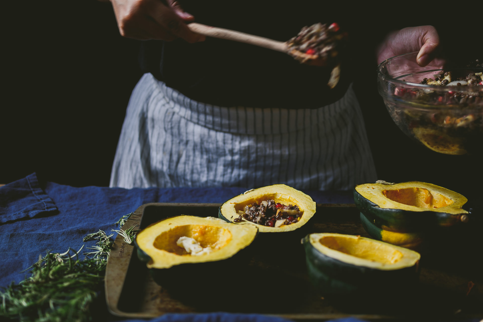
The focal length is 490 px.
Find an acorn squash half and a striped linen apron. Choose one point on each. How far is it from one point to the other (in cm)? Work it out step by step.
Acorn squash half: pixel (197, 230), depth ≈ 61.7 cm
Striped linen apron: pixel (239, 144), depth ≈ 88.4 cm
Difference across the image ≈ 12.8 cm
Depth difference = 88.4 - 61.7 = 26.7 cm
Distance = sqrt(difference across the image^2 + depth difference^2) = sqrt(12.8^2 + 26.7^2) = 29.6 cm
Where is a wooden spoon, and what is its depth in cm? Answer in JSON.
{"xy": [266, 45], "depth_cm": 62.5}
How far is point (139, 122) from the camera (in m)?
0.975
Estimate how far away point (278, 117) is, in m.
0.866
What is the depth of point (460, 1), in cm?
108.1
